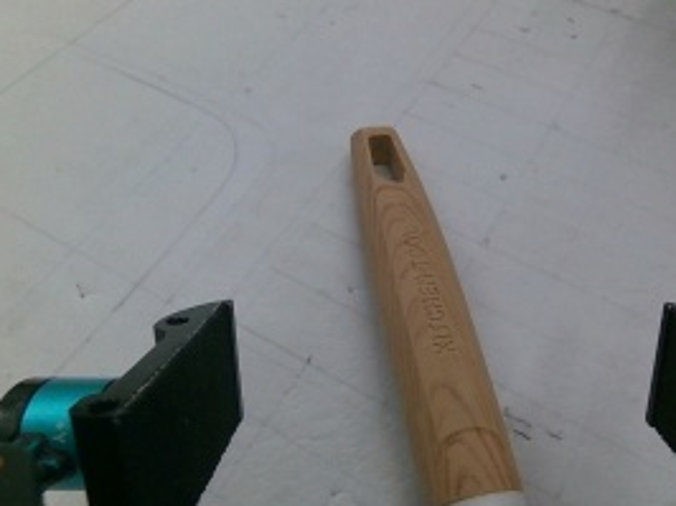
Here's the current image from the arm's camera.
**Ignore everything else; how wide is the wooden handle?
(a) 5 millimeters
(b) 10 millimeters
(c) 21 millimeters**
(c)

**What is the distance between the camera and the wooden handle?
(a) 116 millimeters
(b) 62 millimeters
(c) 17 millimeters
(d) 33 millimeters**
(a)

